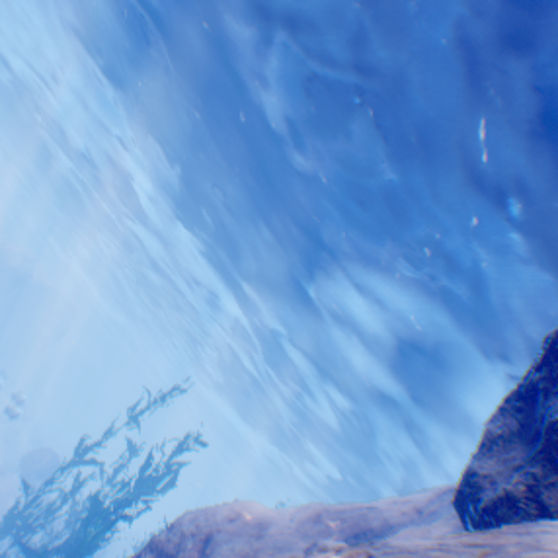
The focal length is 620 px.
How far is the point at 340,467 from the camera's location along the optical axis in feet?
93.5

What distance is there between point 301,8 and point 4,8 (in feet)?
51.9

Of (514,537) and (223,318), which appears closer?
(514,537)

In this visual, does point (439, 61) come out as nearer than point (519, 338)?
Yes

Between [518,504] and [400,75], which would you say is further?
[400,75]

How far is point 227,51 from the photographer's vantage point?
12.3 metres

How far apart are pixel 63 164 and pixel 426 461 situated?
71.0 ft

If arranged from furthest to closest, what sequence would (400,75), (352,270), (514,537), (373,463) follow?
(373,463)
(352,270)
(400,75)
(514,537)

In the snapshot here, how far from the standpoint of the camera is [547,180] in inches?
358

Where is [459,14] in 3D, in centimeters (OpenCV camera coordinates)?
(210, -325, 812)

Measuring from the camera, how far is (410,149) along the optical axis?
1053 centimetres

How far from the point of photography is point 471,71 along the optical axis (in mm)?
8620

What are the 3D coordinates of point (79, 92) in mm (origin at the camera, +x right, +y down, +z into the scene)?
(-7080, -6621, 20809)

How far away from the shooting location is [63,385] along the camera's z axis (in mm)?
65173

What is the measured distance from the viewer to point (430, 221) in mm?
11515

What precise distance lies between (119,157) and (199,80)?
933 cm

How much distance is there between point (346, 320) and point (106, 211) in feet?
56.3

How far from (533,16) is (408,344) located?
9.04m

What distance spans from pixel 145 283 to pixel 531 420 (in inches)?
1203

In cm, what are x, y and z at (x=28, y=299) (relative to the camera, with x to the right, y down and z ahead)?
(-1861, 153, 4362)

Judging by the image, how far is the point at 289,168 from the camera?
13.7 m

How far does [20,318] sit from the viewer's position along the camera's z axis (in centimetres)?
4375

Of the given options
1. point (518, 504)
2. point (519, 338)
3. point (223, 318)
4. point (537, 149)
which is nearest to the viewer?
point (518, 504)
